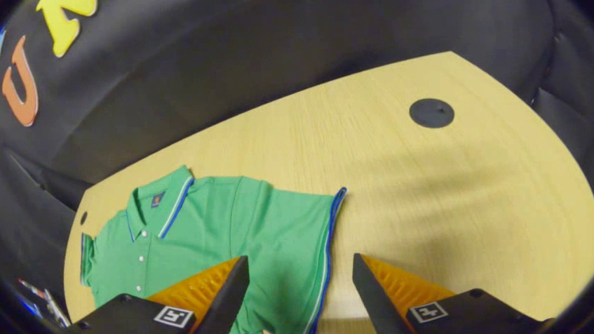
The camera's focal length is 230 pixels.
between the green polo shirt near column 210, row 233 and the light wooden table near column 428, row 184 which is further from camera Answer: green polo shirt
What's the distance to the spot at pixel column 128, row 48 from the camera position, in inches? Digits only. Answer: 9.2
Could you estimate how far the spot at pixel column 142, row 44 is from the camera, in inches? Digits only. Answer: 9.3
